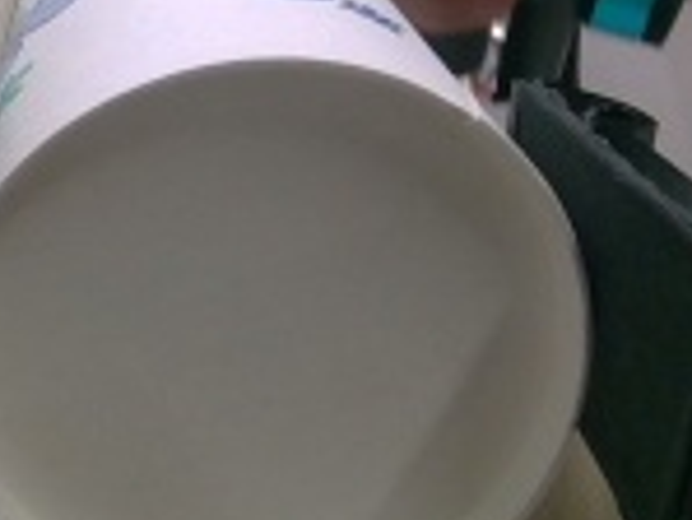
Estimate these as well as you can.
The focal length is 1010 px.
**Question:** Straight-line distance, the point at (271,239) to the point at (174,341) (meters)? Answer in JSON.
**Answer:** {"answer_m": 0.011}

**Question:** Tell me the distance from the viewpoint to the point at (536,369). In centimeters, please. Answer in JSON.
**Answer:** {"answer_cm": 8.8}

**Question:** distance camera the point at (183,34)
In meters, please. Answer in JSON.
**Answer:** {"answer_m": 0.078}

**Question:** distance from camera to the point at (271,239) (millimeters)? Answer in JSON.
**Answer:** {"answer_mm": 80}

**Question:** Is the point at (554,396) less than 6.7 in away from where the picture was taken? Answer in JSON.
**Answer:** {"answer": true}

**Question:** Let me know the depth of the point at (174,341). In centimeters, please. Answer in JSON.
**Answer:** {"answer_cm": 8.1}

